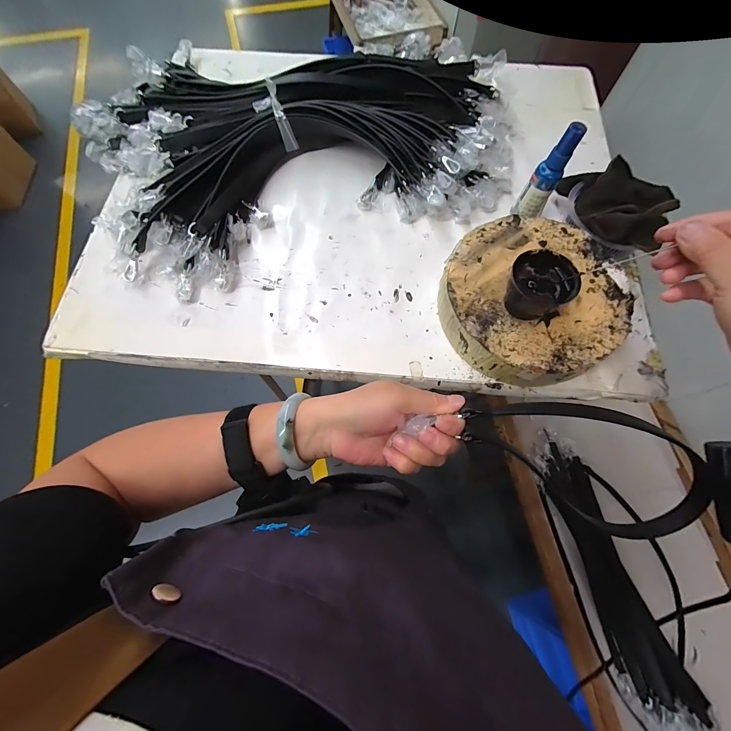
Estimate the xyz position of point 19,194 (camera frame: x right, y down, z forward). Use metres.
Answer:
(-1.754, -0.869, 1.656)

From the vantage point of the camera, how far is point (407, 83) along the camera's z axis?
0.478 m

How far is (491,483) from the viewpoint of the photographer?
4.102 ft

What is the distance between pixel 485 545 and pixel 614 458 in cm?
58.6

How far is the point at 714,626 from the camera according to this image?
2.092ft

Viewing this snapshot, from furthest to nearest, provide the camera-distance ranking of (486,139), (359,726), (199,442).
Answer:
(486,139), (199,442), (359,726)

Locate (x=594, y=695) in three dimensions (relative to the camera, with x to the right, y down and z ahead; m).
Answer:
(0.420, 0.604, 0.598)

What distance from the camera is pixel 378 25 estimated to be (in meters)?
1.395

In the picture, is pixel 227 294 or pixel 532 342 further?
pixel 227 294

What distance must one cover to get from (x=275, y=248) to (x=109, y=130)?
32.9 centimetres

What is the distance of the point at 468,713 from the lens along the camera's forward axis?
13.6 cm

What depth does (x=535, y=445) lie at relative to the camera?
0.795 m

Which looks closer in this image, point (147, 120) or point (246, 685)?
point (246, 685)

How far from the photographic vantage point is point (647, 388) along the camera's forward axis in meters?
0.373

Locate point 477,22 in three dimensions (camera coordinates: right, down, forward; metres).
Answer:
(0.259, -0.791, 0.753)

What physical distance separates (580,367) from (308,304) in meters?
0.314

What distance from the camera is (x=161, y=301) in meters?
0.418

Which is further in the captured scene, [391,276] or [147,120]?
[147,120]

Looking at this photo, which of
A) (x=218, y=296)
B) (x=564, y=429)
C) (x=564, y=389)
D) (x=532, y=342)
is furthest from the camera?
(x=564, y=429)

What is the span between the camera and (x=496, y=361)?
1.120 feet

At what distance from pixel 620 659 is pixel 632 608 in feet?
0.320

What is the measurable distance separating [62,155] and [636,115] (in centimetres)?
239.5

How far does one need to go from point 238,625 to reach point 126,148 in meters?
0.614
